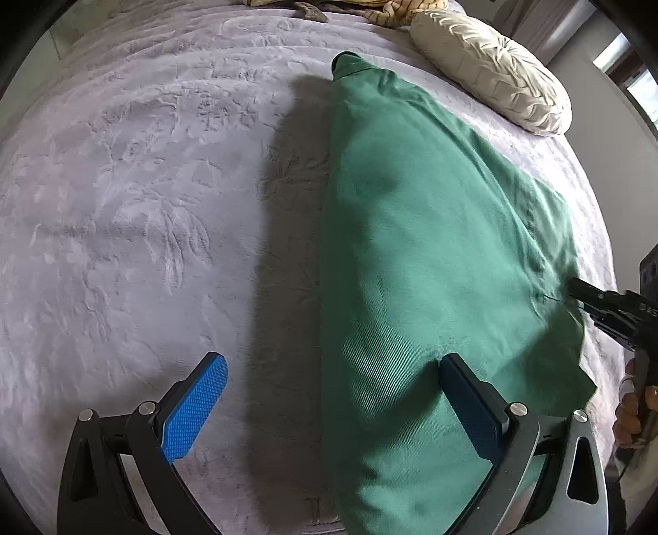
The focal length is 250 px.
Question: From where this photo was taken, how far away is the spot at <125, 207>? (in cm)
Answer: 15.0

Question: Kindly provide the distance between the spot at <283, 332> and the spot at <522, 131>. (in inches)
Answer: 18.8

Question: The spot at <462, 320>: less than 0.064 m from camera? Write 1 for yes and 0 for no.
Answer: 0

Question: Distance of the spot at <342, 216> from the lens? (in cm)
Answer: 12.9

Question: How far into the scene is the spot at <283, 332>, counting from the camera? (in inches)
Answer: 5.8

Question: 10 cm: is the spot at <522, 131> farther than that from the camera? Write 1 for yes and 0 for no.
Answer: 1

